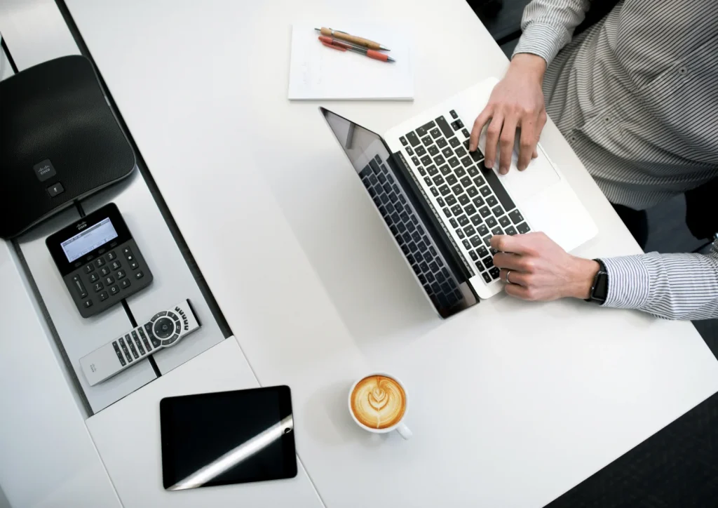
I'd like to know the width of the tablet seen at (227, 438). A rough figure will do. Write numbers in words.
fifteen centimetres
I'd like to know the width of the remote control seen at (140, 342). A rough figure will do. Write numbers in words.
five centimetres
I'd like to know the width of the laptop seen at (457, 197). A rough figure will do. Write numbers in words.
thirty-four centimetres
So how far away from us is the pen seen at (354, 49) in this picture? A rough figure will do. Write numbers in words.
one hundred ten centimetres
How do the pen seen at (354, 49) and the notepad seen at (350, 67) compare in size? Which is bigger?
the notepad
Can u tell how long the remote control seen at (140, 342) is
A rough figure will do. Write numbers in words.
twenty-one centimetres
